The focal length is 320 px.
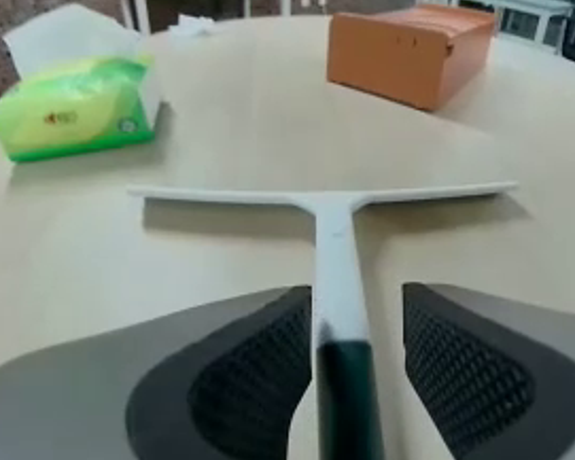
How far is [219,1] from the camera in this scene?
8.294 feet

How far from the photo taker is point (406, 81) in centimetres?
31.1

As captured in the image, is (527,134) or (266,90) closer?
(527,134)

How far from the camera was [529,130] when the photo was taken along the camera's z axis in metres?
0.280

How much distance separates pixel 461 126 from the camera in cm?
29.5

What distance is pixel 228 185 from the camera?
0.256 meters

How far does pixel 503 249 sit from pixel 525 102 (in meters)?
0.277

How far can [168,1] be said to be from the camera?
7.561ft

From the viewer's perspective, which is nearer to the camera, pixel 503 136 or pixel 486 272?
pixel 486 272

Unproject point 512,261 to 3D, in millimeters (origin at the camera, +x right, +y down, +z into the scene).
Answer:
(143, 29, 183)

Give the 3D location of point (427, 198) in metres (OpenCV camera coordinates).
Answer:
(0.097, -0.019, 0.210)

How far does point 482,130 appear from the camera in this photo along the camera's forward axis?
28.7 cm

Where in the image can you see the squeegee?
(329, 213)

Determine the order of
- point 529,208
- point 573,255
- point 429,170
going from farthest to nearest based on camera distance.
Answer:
point 429,170, point 529,208, point 573,255

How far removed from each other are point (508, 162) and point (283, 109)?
24.2 centimetres

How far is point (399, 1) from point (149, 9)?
11.607 ft

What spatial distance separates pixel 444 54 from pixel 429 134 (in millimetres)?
87

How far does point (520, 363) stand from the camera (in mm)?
63
